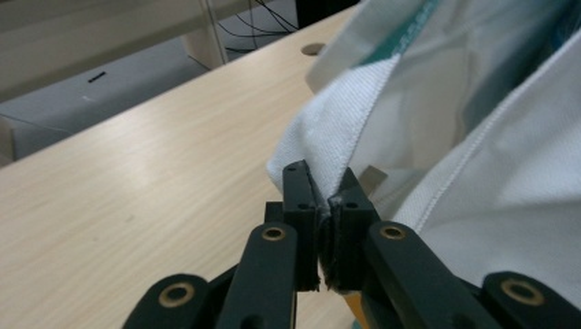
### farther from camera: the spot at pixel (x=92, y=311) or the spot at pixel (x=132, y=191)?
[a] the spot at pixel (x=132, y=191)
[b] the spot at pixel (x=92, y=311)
[a] the spot at pixel (x=132, y=191)

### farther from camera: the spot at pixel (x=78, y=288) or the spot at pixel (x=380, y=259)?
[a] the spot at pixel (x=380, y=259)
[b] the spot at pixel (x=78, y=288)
[b] the spot at pixel (x=78, y=288)

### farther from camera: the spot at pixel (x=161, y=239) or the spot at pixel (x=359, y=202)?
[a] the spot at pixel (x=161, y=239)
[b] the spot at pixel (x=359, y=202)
[a] the spot at pixel (x=161, y=239)

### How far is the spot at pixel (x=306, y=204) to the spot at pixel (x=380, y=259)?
1.0 inches

